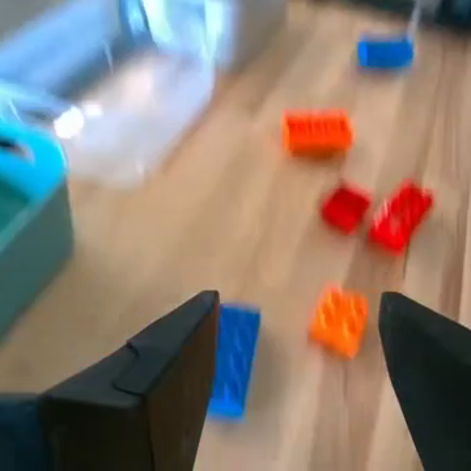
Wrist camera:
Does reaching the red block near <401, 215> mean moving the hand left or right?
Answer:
For the red block near <401, 215>, it's right.
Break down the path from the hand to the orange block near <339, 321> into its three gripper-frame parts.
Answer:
3.6 centimetres right, 9.0 centimetres down and 14.7 centimetres forward.
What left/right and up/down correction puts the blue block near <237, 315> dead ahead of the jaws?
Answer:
Shift it 3.1 centimetres left and 8.3 centimetres down.
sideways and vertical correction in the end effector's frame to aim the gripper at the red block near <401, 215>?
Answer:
Move the gripper 9.6 centimetres right and 4.3 centimetres down.
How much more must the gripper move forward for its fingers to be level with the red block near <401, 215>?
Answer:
Looks like 23.3 centimetres.
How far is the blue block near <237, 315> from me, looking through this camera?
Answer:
Approximately 27.2 centimetres.
